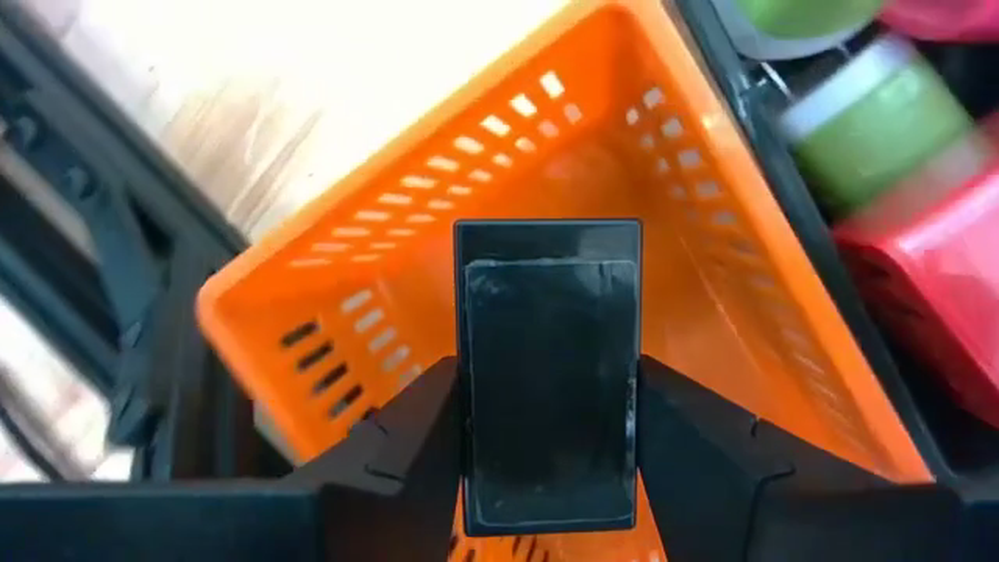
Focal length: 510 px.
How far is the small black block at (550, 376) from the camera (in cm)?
9.6
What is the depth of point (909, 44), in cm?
9.6
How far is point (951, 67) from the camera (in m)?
0.104
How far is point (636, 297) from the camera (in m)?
0.092
